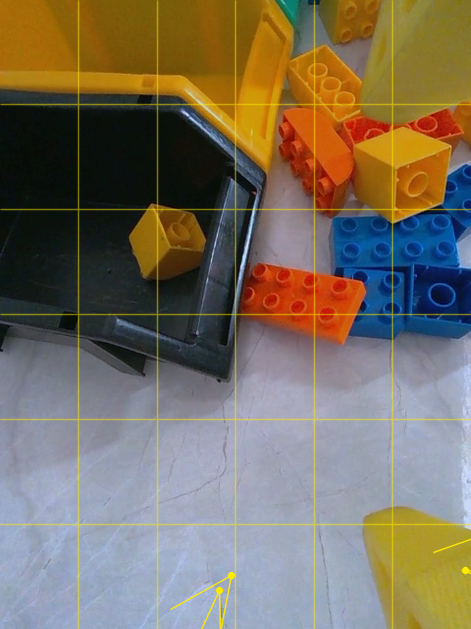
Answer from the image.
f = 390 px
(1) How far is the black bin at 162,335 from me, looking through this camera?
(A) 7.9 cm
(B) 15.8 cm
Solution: (B) 15.8 cm
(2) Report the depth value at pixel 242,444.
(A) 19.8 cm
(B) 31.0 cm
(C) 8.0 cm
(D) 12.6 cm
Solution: (A) 19.8 cm
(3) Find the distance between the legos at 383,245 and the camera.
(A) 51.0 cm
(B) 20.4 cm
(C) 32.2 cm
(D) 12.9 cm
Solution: (B) 20.4 cm
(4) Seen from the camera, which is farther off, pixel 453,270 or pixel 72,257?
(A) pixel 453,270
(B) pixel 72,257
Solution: (B) pixel 72,257
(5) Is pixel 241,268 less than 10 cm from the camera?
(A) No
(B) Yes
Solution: (A) No
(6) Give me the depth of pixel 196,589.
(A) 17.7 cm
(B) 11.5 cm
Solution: (A) 17.7 cm
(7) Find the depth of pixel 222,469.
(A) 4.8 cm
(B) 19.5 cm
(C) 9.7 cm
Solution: (B) 19.5 cm
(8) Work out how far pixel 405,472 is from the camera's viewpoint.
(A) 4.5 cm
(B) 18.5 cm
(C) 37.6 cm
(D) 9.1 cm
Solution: (B) 18.5 cm
